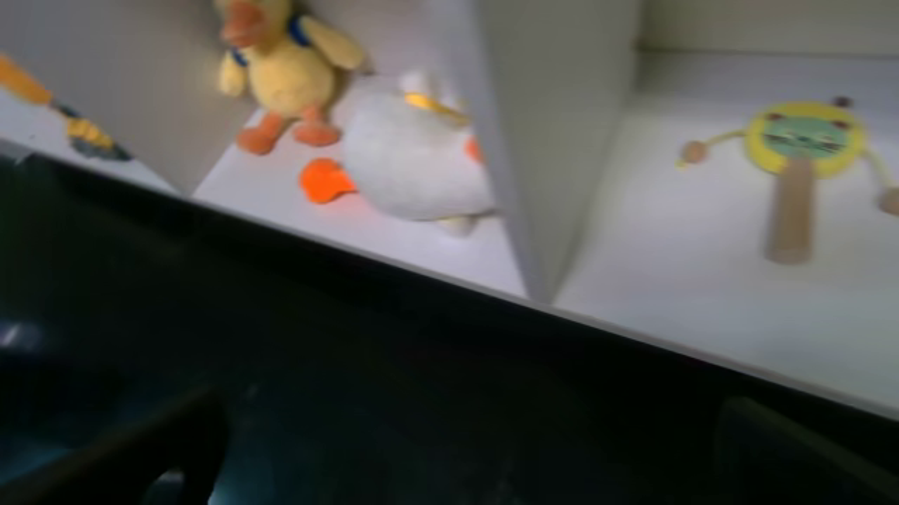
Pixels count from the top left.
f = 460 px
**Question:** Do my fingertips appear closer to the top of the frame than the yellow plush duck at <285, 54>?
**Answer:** no

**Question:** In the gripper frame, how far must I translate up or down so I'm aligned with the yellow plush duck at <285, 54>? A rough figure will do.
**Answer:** 5 centimeters up

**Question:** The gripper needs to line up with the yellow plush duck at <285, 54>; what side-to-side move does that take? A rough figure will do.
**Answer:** 13 centimeters to the left

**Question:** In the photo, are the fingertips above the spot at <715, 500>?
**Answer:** yes

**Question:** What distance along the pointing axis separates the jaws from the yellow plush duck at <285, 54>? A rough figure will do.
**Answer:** 30 centimeters

